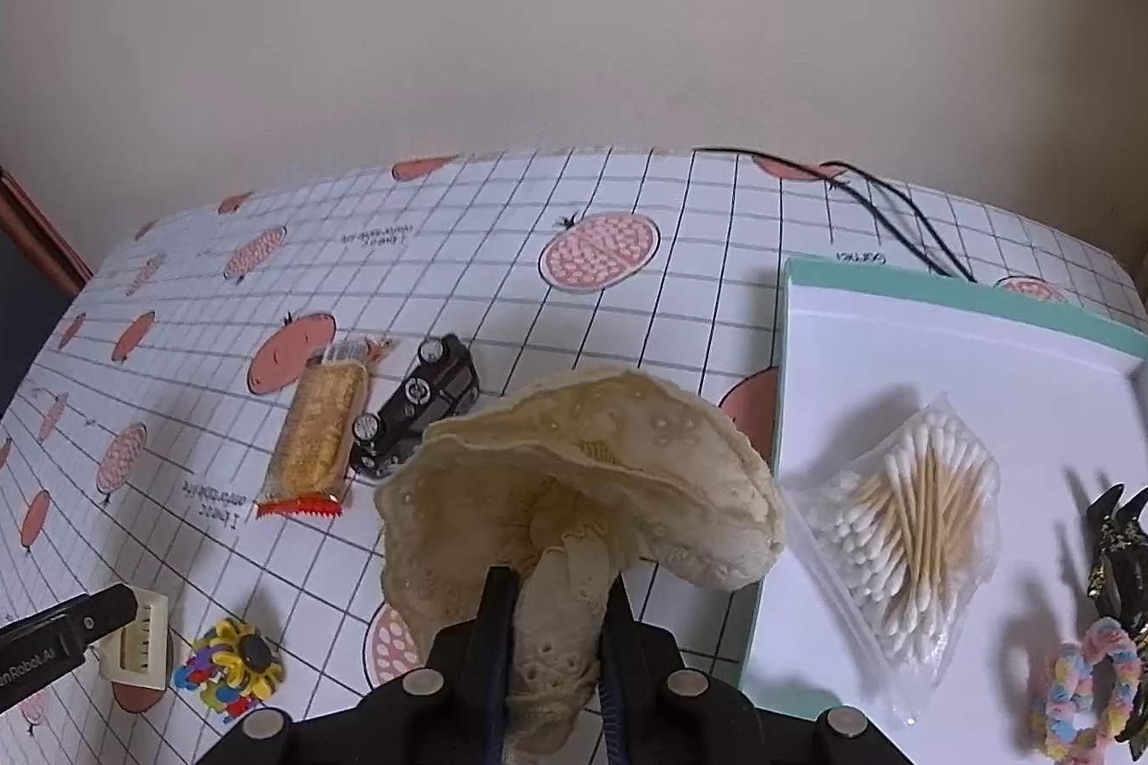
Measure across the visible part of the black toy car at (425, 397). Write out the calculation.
Real size ≈ 7.1 cm
Edges: (360, 474), (467, 349)
Apparent size = √((467 - 360)² + (474 - 349)²) = 165 px
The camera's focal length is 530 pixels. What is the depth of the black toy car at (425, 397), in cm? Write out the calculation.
Distance = focal length · real size / apparent size = 530 · 7.1 / 165 = 22.8 cm
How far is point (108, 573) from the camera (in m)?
0.257
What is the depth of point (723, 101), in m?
0.326
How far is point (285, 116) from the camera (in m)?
0.463
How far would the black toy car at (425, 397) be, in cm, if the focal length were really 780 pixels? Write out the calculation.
Distance = focal length · real size / apparent size = 780 · 7.1 / 165 = 33.6 cm
